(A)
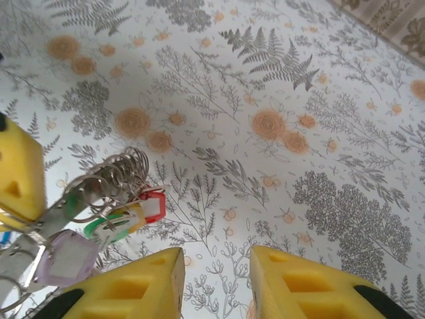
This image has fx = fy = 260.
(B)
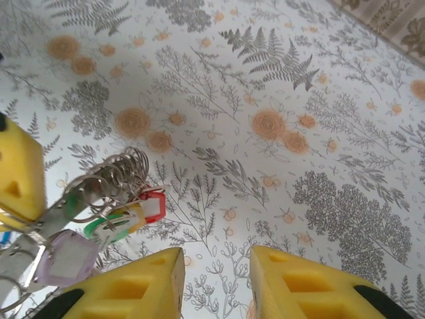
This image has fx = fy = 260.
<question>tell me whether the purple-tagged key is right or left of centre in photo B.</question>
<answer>left</answer>
